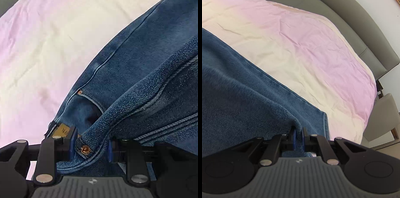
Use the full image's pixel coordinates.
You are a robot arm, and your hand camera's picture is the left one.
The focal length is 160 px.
Input: Camera distance of the big bed at (52,19)?
Output: 16.9 inches.
Input: Please verify whether the lens is less than 6 inches from the spot at (14,137).
Output: No.
Input: Along the viewing direction, how far away is the spot at (13,178)?
Output: 2.2 inches.
Input: What is the Euclidean distance between the spot at (14,137) and the big bed at (52,19)?
Output: 13.6 inches.
Input: The spot at (131,14) to the spot at (13,178), how far?
Output: 14.3 inches.
Input: Is the spot at (131,14) more than 30 inches from where the picture was taken?
Output: No.
Input: Has the spot at (48,84) got more than 22 inches of space between it and the camera?
Output: No.
